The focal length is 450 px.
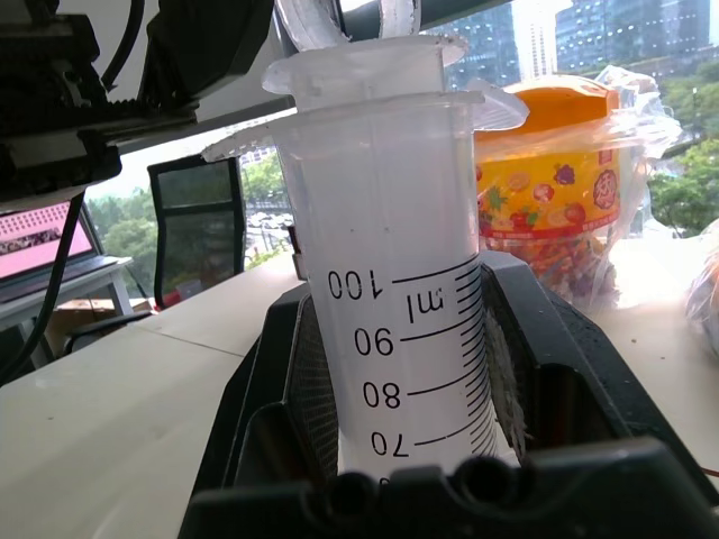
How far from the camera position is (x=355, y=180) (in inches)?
2.79

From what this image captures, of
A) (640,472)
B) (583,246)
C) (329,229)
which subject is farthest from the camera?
(583,246)

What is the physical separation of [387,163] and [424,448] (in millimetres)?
52

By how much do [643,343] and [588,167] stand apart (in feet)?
0.55

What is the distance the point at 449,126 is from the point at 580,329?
0.04 meters

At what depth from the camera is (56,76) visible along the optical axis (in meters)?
0.14

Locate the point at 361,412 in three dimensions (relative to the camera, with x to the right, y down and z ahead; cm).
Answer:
(0.2, 2.6, 8.2)

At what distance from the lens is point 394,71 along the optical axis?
0.07m

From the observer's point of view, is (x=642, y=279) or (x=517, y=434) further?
(x=642, y=279)

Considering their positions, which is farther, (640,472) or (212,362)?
(212,362)

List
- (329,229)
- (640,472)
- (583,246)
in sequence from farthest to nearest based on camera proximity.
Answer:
(583,246), (329,229), (640,472)

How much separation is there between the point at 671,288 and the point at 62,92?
524 millimetres

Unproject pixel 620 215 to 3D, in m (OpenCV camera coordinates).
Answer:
(0.269, -0.056, 0.440)

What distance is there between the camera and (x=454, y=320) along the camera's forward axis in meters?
0.08

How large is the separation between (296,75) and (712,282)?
0.40 m

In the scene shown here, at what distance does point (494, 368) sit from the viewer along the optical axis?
83 millimetres

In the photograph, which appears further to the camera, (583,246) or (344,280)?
(583,246)

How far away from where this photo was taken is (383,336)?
0.249ft

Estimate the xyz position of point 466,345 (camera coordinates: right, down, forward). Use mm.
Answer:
(20, 13, 79)

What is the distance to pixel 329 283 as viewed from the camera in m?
0.08

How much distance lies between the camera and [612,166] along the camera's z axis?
41.5 centimetres

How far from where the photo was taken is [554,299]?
0.08 meters
